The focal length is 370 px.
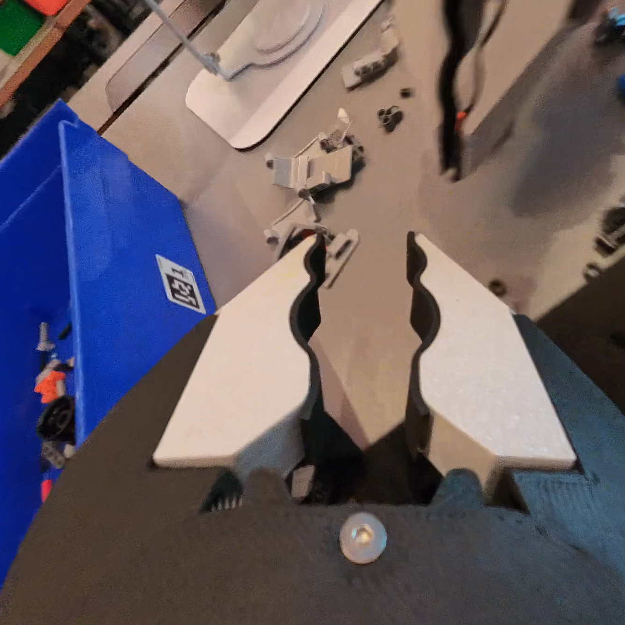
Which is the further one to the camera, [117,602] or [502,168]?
[502,168]

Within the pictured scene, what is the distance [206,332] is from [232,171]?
10.18 inches

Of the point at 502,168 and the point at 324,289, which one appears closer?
the point at 502,168

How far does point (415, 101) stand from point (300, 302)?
0.201 metres

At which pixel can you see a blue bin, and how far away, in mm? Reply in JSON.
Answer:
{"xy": [122, 217], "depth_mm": 245}

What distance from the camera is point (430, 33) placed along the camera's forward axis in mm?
117

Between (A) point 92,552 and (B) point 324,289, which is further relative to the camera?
(B) point 324,289

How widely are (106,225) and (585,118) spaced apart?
261 mm

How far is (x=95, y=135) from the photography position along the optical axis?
0.283m

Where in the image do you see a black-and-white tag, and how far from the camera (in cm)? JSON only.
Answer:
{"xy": [181, 284], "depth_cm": 25.6}

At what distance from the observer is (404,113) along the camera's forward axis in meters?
0.231

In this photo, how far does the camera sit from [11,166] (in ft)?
0.971

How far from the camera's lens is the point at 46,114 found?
10.93 inches

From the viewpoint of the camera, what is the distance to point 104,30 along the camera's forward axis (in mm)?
1659

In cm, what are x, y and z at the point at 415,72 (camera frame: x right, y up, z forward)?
(3.9, 9.0, 12.7)

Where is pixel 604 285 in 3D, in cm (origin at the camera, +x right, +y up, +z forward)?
(11.3, 1.1, 12.9)

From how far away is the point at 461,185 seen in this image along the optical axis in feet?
0.635

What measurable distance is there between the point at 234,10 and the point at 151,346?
41.7 cm

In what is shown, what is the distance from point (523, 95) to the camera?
4.54 inches
